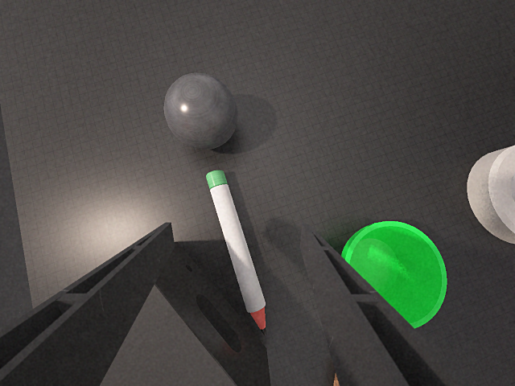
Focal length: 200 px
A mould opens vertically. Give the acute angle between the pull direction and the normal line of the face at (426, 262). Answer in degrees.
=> 74 degrees
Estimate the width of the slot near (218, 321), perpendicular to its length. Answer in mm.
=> 20 mm
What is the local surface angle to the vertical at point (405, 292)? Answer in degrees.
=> 29 degrees
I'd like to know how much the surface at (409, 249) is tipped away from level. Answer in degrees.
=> 64 degrees
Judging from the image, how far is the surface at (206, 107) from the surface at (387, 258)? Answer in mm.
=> 189 mm
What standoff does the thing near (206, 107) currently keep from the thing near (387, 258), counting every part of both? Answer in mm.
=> 123 mm
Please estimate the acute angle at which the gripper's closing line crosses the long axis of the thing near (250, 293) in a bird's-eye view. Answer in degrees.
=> 71 degrees
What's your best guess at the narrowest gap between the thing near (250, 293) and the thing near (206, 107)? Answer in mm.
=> 18 mm
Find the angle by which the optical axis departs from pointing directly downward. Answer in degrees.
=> 9 degrees
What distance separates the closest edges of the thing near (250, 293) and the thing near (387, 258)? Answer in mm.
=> 62 mm
